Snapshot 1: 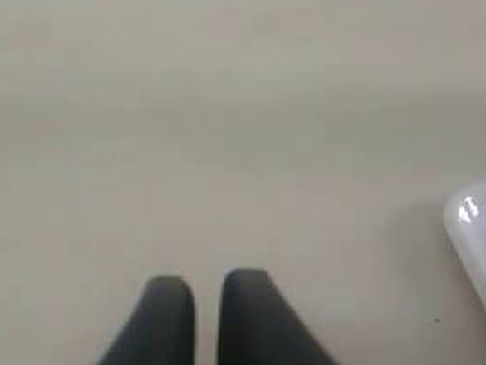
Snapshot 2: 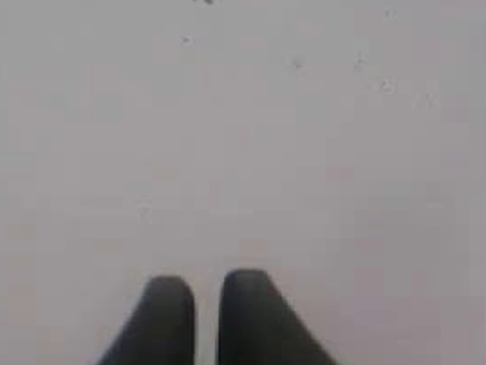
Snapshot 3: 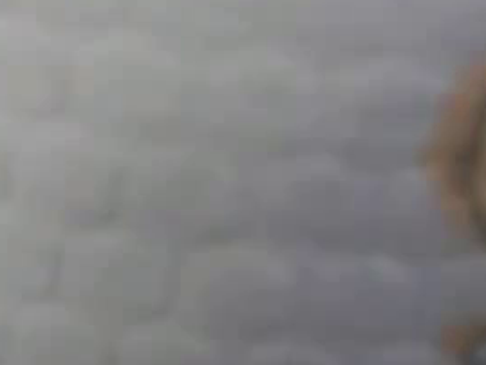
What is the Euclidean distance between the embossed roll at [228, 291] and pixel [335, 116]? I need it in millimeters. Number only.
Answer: 13
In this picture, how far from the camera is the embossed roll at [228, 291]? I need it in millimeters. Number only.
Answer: 55
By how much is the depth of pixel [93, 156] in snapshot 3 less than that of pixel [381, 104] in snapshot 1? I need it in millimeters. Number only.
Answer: 460
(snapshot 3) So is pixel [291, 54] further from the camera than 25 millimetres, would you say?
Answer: Yes.
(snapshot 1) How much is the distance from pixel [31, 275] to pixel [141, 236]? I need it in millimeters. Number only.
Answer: 54
